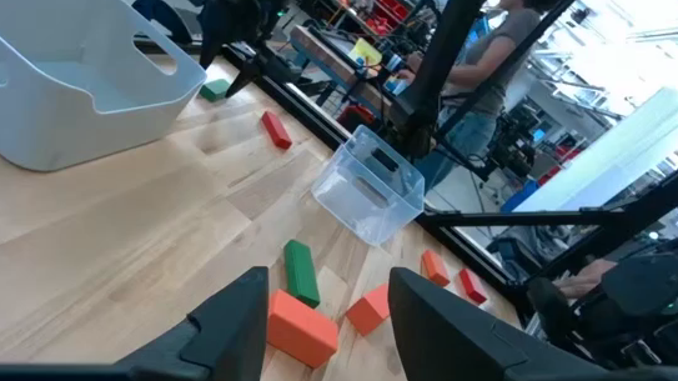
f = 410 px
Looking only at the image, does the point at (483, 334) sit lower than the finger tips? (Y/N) Y.
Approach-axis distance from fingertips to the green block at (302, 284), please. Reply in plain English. The green block at (302, 284) lies ahead of the gripper tips, along the gripper axis, by 232 mm.
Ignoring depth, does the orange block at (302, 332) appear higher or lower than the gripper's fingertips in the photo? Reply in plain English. The orange block at (302, 332) is lower in the photo.
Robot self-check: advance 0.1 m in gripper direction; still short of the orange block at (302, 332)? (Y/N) Y
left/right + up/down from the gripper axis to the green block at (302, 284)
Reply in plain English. In gripper coordinates, pointing the fingers straight at the green block at (302, 284) calls for a shift of 7 mm left and 129 mm down.
